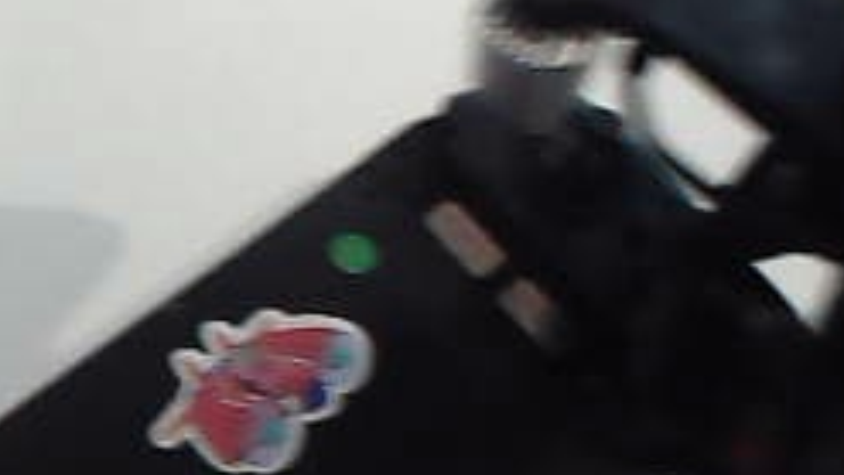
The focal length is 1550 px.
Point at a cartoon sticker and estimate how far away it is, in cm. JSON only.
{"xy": [261, 377], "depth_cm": 34.3}
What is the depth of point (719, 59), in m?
0.276
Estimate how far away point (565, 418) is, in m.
0.358
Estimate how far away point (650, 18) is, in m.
0.277
